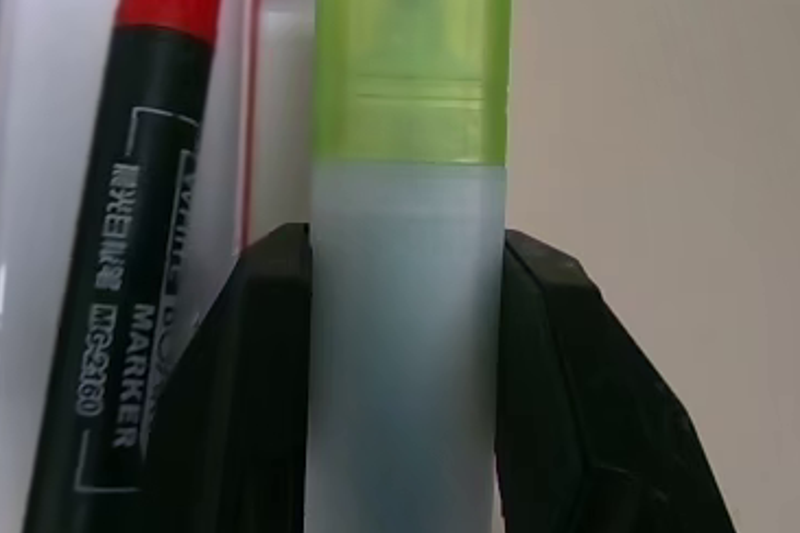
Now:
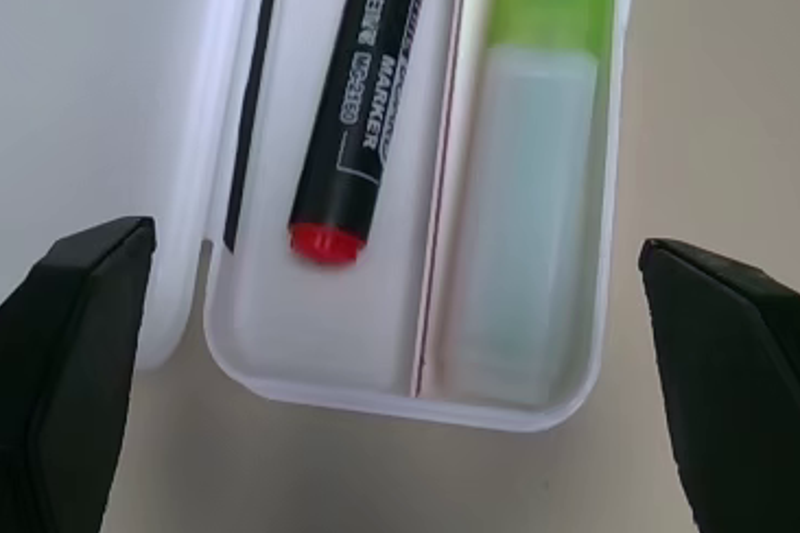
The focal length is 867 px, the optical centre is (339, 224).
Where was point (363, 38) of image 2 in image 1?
[104, 279]
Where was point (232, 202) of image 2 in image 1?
out of view
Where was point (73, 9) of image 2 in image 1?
out of view
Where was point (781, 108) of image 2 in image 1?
[682, 328]
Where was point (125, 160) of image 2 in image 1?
out of view
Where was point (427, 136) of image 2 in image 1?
hidden
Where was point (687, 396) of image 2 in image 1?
on the gripper
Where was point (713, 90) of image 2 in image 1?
hidden
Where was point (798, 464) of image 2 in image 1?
on the gripper
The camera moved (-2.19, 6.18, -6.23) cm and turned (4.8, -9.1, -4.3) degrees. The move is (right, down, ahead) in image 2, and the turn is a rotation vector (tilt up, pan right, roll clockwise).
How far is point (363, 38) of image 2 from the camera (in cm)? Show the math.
In image 1: (104, 279)
Lens distortion: small
With the camera's turn undone = (104, 279) rotated by (-4.8, 9.1, 4.3) degrees = (240, 337)
Parallax in y = 337 - 38 = 299 px
Pixels from centre = 337 - 224 = 113 px
Depth = (focal length * move down - pixels from centre * move ahead) / parallax = (867 * 6.18 - 113 * (-6.23)) / 299 = (5358.06 - (-703.99)) / 299 = 6062.05 / 299 = 20.3 cm
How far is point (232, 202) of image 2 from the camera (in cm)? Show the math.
In image 1: out of view, so can't triangulate
Depth by eye ≈ 20.3 cm
